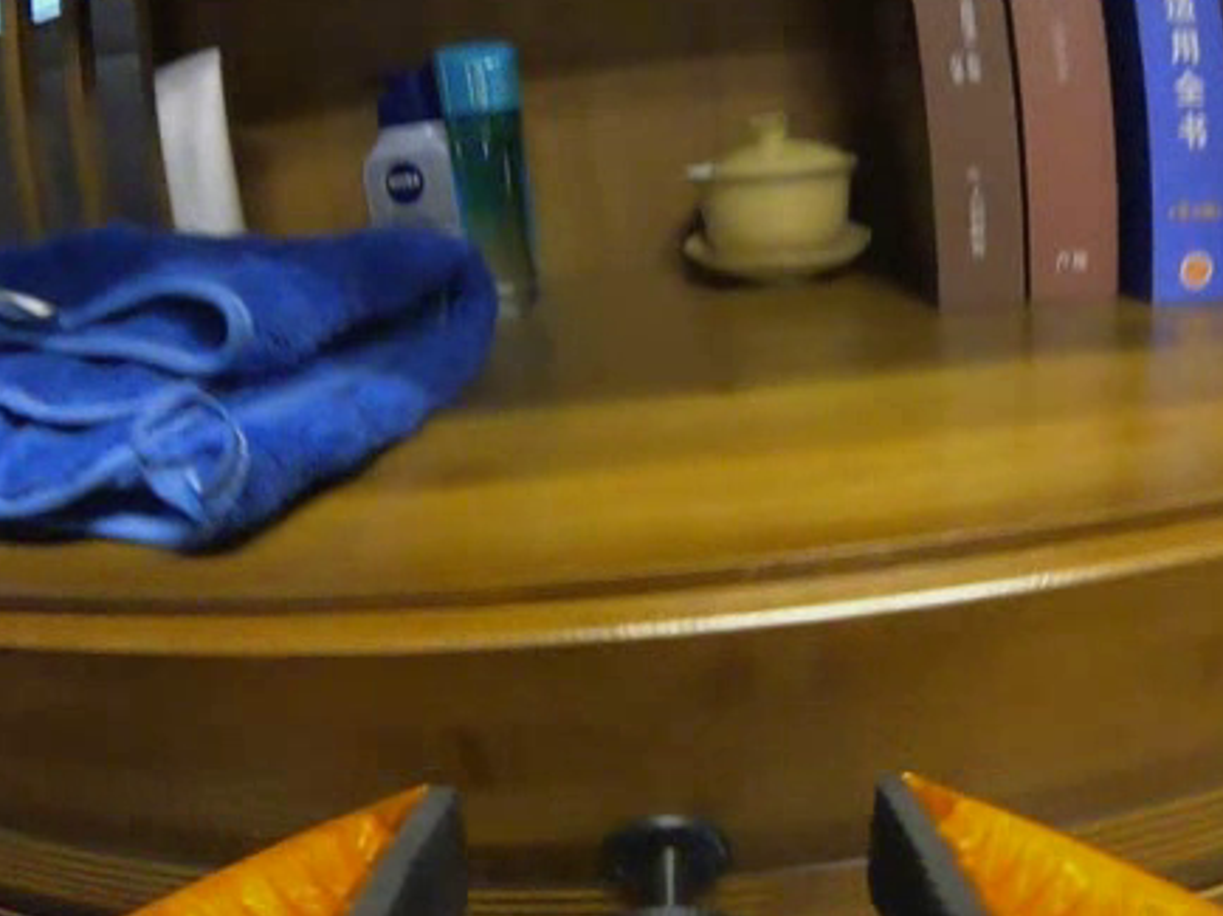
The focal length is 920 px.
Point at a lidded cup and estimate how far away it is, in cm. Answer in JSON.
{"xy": [776, 195], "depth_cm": 39.3}
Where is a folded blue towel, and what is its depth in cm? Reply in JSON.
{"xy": [170, 381], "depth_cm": 21.1}
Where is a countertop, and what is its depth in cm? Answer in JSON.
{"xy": [874, 455], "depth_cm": 21.0}
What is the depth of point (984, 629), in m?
0.156
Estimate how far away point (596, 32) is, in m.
0.454
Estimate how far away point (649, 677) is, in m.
0.159
